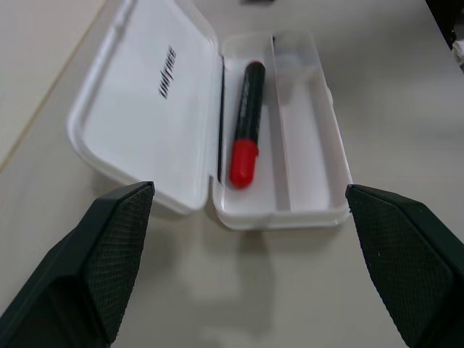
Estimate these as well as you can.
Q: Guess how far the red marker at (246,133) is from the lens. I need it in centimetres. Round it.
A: 20 centimetres.
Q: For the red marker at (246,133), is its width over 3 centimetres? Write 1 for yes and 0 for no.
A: 0
